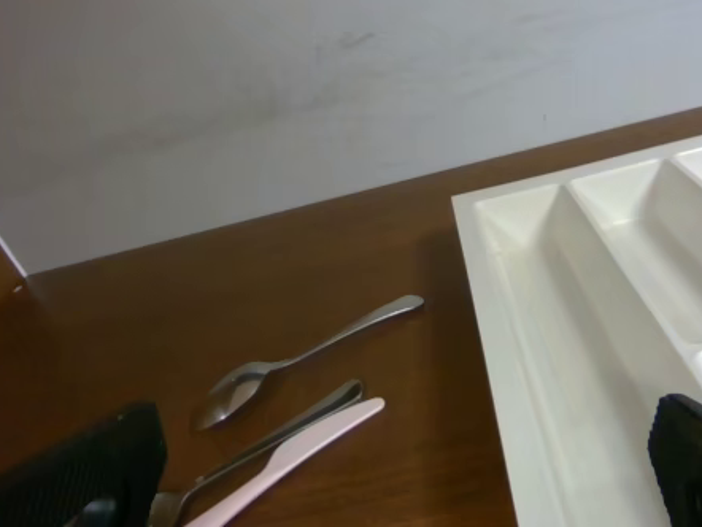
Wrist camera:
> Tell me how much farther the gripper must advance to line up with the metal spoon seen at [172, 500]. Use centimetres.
Around 13.4 centimetres forward.
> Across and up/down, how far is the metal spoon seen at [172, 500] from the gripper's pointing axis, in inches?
It's 5.6 inches left and 7.8 inches down in the gripper's frame.
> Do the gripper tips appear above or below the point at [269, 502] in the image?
The gripper tips appear above the point at [269, 502] in the image.
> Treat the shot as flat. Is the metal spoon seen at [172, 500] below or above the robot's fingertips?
The metal spoon seen at [172, 500] appears below the robot's fingertips in the shot.
